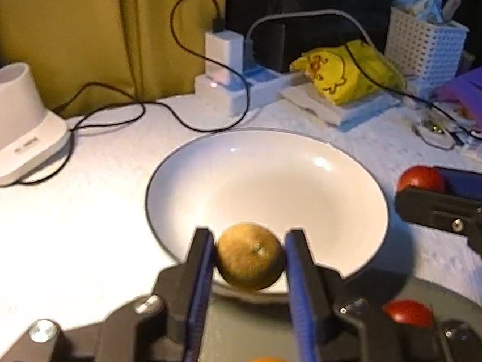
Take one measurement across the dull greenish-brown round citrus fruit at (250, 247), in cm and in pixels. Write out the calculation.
Physical size ≈ 2.3 cm
Edges: (250, 222), (250, 291)
Apparent size = 291 - 222 = 69 px
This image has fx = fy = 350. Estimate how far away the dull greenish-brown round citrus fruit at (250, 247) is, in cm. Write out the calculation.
Distance = focal length · physical size / apparent size = 350 · 2.3 / 69 = 11.7 cm
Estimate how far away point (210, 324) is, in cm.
19.0
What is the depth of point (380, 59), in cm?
41.8
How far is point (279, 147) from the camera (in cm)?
31.7
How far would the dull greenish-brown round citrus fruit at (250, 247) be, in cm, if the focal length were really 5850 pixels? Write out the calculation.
Distance = focal length · physical size / apparent size = 5850 · 2.3 / 69 = 195.0 cm
